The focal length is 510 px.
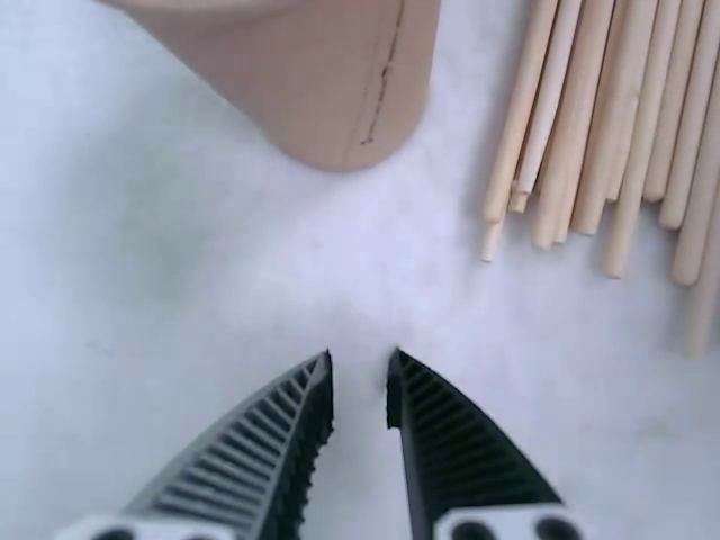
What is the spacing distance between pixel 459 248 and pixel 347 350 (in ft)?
0.147

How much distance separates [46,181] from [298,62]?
0.132m

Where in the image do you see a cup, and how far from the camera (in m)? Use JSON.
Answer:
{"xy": [305, 79], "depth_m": 0.096}

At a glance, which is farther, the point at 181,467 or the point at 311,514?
the point at 311,514

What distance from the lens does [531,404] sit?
0.139 metres

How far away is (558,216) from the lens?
0.448 ft

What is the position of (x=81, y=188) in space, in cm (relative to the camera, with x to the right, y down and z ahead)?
(-9.5, -2.8, 17.4)

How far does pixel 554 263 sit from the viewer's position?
0.470 feet

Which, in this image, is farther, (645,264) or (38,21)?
(38,21)

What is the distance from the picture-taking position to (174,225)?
6.52 inches

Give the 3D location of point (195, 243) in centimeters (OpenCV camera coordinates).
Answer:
(-5.3, -0.9, 16.4)

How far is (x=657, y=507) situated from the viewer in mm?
129

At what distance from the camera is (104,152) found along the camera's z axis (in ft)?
0.574

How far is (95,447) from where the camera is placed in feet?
0.519

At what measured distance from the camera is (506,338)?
0.142 meters

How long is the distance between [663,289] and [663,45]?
6.7cm

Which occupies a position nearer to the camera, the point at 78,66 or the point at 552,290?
the point at 552,290

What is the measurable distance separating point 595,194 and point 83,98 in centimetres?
17.1
